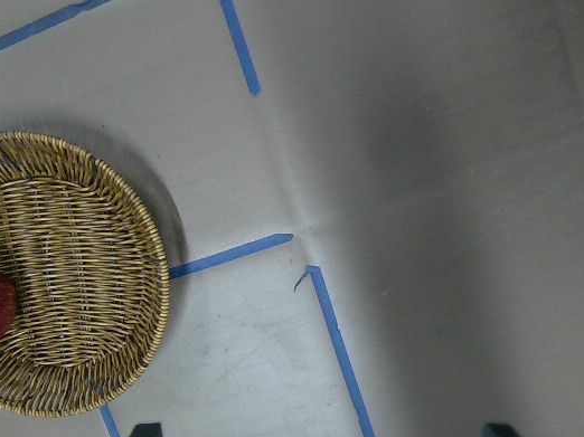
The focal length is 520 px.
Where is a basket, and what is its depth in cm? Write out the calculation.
Pixel: (65, 257)
Opposite edges: (38, 134), (38, 416)
Size in pixels = 416 − 134 = 282 px
Real size ≈ 25.1 cm
Distance from the camera = focal length × real size ÷ size in pixels = 520 × 25.1 ÷ 282 = 46.3 cm
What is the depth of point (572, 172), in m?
0.42
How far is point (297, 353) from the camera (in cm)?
47.6
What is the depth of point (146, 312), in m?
0.46
